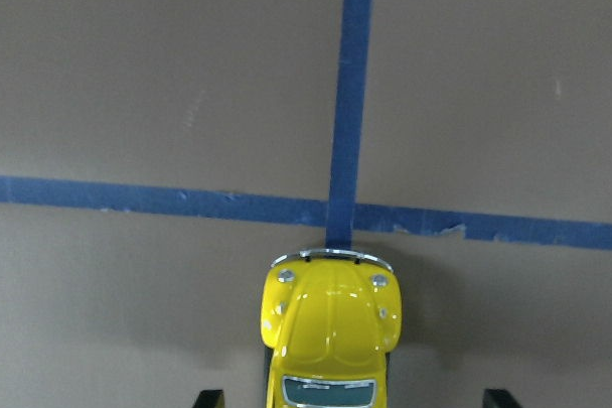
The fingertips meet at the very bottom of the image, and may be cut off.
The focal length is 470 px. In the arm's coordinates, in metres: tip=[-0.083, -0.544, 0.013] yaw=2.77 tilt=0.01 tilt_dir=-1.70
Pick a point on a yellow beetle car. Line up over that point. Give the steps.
Yellow beetle car: pixel (330, 310)
Spot straight below the gripper: (351, 405)
Gap right in the image ≈ -0.006 m
Gap up in the image ≈ 0.035 m
Image right, in the arm's axes = (cos(yaw), sin(yaw)) = (cos(2.77), sin(2.77)) = (-0.932, 0.363)
Image up, in the arm's axes = (-sin(yaw), cos(yaw)) = (-0.363, -0.932)
Move = gap right * image right + gap up * image up = -0.006 * (-0.932, 0.363) + 0.035 * (-0.363, -0.932) = (-0.007, -0.035) m
Target = tip + move = (-0.083, -0.544) + (-0.007, -0.035) = (-0.090, -0.579) m
Distance to move = sqrt((-0.007)^2 + (-0.035)^2) = 0.036 m
Lined up before moving (within 0.02 m)? 0.036 >= 0.02, so no
